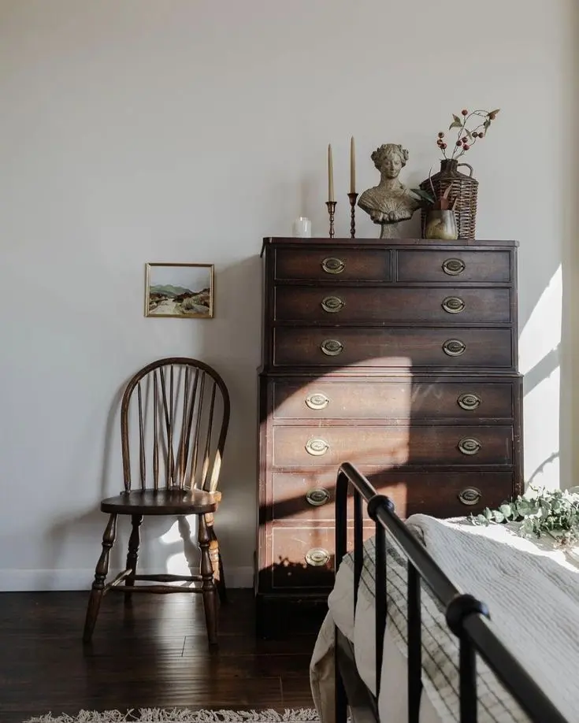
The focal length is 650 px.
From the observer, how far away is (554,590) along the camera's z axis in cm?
113

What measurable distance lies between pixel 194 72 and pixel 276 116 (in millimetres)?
452

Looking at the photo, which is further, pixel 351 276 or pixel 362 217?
pixel 362 217

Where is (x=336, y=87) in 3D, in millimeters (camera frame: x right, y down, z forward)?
(231, -1338, 3184)

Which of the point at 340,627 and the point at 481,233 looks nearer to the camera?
the point at 340,627

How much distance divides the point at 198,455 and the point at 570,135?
243 centimetres

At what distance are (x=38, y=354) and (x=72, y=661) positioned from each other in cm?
141

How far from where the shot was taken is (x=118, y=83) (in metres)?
3.14

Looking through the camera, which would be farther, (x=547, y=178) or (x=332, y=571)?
(x=547, y=178)

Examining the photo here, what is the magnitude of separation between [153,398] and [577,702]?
255 cm

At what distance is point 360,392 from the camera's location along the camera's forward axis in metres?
2.62

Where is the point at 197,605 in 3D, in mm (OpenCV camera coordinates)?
(-405, 1071, 2861)

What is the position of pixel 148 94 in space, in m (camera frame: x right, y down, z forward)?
(-0.68, -1.29, 3.15)

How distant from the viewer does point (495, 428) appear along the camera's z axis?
105 inches

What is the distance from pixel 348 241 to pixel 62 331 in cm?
144

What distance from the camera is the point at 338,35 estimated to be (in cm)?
319

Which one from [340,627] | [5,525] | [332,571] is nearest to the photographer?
[340,627]

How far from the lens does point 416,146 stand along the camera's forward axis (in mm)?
3197

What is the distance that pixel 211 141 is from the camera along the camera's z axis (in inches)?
124

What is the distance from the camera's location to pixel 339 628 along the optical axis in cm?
158

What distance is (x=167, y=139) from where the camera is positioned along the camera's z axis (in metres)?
3.15

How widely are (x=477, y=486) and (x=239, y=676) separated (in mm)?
1171

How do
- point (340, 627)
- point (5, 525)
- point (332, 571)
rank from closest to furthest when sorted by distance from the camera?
point (340, 627) < point (332, 571) < point (5, 525)
